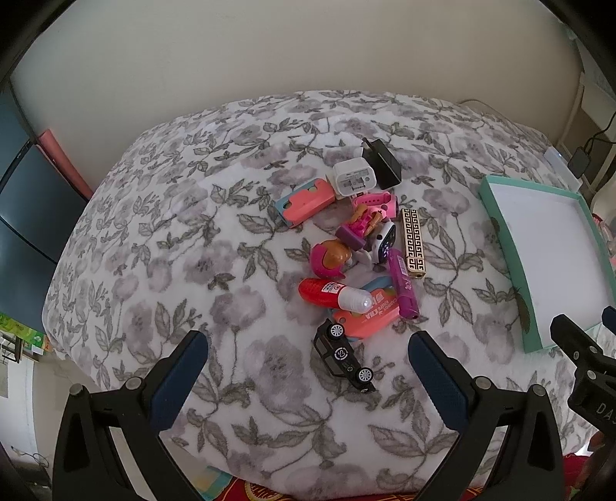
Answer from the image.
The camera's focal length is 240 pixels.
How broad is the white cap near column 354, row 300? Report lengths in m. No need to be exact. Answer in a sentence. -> Edge to edge, the white cap near column 354, row 300 spans 0.02 m.
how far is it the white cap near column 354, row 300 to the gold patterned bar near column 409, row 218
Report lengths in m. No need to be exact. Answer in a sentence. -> The straight-line distance between the white cap near column 354, row 300 and the gold patterned bar near column 409, row 218 is 0.13 m.
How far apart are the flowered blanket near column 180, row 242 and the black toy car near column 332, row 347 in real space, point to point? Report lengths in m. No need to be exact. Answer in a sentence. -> Taking depth into account, the flowered blanket near column 180, row 242 and the black toy car near column 332, row 347 are 0.25 m apart.
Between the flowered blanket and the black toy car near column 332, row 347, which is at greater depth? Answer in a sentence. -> Measured from the camera, the farther of the flowered blanket and the black toy car near column 332, row 347 is the flowered blanket.
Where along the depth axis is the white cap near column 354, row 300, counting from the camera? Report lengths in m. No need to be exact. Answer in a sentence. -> Looking through the camera, the white cap near column 354, row 300 is about 0.18 m away.
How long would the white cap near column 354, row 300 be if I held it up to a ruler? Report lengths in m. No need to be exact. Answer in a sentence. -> From one end to the other, the white cap near column 354, row 300 is roughly 0.03 m.
